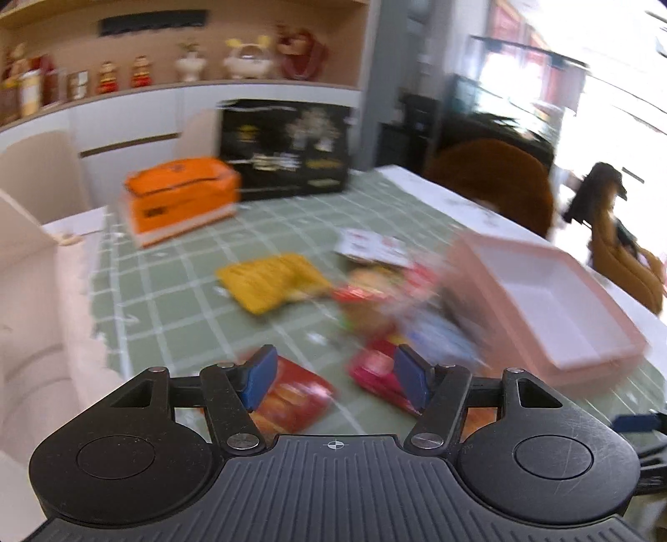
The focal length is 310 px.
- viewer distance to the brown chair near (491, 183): 967 mm
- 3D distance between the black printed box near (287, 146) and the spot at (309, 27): 1282 mm
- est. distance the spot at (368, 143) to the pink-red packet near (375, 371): 3045 mm
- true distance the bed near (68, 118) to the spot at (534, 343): no bed visible
